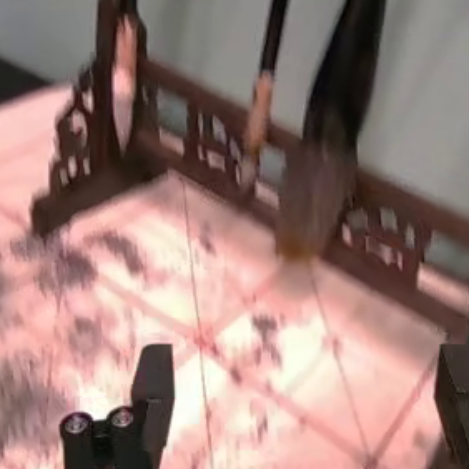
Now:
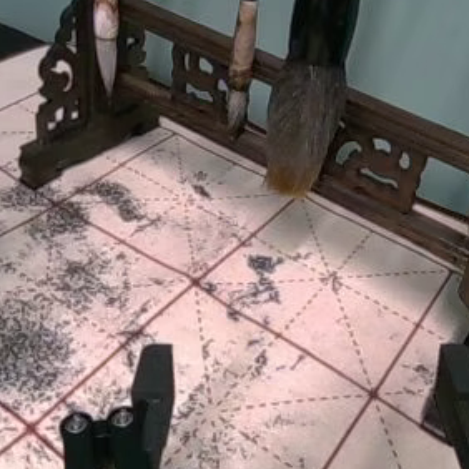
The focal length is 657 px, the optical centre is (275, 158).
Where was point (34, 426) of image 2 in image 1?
out of view
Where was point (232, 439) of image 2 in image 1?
out of view
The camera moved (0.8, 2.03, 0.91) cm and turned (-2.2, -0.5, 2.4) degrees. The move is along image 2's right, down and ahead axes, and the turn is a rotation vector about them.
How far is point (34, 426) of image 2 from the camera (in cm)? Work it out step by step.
Match in image 1: out of view, so can't triangulate
Depth by eye: about 24.7 cm
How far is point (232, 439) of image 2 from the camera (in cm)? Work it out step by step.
Match in image 1: out of view, so can't triangulate
Depth by eye: about 25.3 cm
